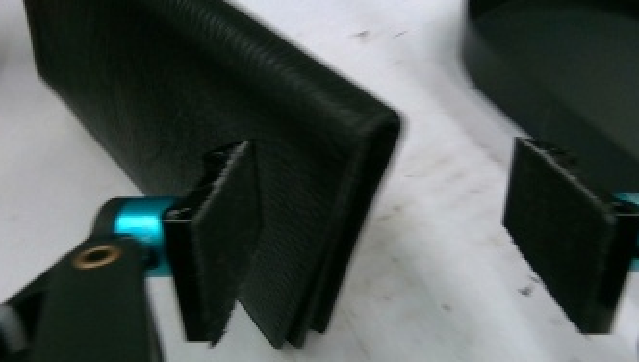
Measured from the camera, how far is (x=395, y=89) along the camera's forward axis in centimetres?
23.5

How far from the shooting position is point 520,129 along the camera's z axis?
0.652 feet

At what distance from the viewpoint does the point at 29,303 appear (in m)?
0.07

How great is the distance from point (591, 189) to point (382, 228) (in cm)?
10.3

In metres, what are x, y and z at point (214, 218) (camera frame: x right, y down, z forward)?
(-0.018, 0.007, 0.076)

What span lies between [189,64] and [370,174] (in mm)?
71

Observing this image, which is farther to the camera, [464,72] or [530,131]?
[464,72]

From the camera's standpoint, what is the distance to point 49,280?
0.07 meters

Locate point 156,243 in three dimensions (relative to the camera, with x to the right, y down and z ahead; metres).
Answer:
(-0.029, 0.011, 0.076)

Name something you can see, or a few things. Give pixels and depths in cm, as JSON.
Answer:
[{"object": "wallet", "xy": [231, 126], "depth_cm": 12.0}]

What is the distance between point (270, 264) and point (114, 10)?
0.11 metres

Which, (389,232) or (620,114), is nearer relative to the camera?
(389,232)

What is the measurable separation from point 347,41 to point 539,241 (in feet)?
0.70

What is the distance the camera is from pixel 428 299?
0.492ft

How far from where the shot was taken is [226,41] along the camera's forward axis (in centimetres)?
12.6

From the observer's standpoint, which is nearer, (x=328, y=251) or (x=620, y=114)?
(x=328, y=251)

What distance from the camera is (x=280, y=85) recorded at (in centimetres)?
11.4

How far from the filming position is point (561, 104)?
0.548ft
